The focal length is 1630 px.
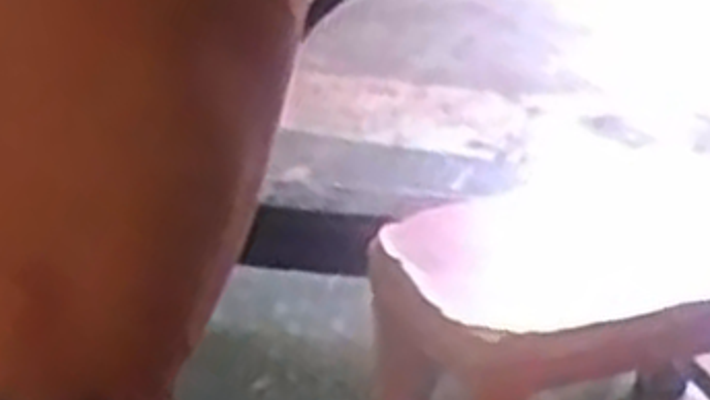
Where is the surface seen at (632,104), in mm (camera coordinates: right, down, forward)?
(340, -117, 2014)

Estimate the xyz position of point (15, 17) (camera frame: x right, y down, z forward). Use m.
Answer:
(-0.059, -0.031, 0.280)

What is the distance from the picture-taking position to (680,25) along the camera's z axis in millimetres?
2054

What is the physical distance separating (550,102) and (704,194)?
230mm

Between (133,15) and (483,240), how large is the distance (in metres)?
1.65

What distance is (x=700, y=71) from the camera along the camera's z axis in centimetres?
204.8

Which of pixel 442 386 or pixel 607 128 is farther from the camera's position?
pixel 607 128

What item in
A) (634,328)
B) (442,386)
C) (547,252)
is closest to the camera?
(634,328)

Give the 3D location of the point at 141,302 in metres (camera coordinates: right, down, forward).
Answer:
(-0.036, 0.017, 0.271)

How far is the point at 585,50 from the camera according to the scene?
78.80 inches

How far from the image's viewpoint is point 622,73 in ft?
6.61

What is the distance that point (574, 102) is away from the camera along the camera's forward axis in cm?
199.6

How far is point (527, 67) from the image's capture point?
1.97 m

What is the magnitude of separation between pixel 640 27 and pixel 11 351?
184.2 centimetres

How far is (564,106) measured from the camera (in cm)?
198.1

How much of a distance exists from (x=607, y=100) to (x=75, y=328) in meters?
1.78

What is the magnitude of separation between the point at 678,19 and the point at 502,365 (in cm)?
94.1

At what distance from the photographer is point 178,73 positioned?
28.7cm

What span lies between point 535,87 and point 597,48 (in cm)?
10.2

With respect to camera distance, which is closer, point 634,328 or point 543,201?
point 634,328

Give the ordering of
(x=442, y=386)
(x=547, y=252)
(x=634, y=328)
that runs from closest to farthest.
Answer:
(x=634, y=328), (x=442, y=386), (x=547, y=252)

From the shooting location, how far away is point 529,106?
1971 millimetres
